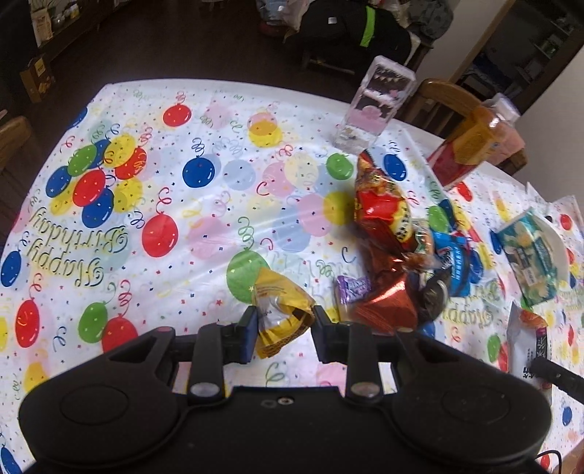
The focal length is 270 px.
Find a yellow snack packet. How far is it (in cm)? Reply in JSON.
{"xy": [284, 306], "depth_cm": 14.0}
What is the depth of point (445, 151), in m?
0.341
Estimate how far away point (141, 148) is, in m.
0.292
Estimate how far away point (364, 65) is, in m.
1.405
